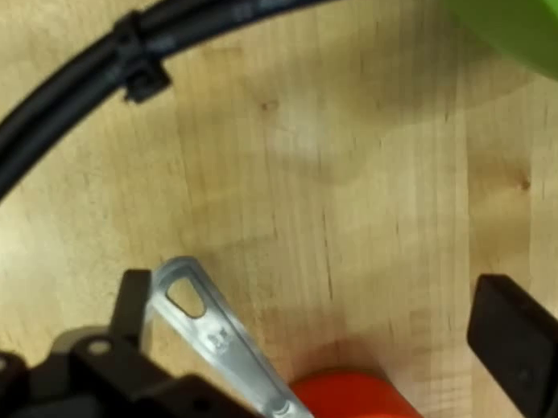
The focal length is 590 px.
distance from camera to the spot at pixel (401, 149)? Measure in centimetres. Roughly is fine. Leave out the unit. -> 23
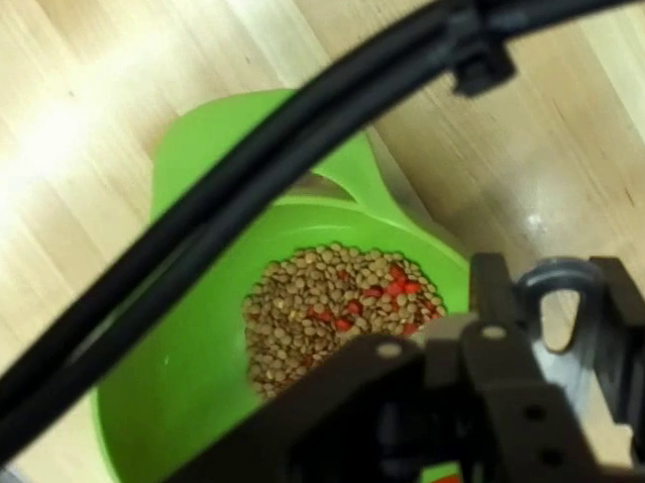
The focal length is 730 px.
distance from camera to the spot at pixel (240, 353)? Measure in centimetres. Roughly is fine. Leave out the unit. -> 39
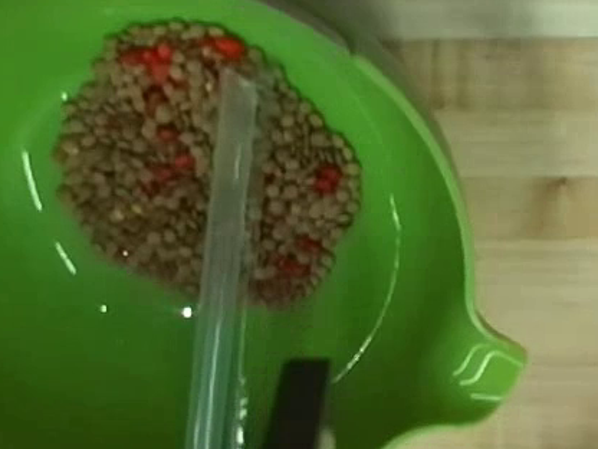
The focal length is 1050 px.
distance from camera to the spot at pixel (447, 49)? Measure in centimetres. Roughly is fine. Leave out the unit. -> 36
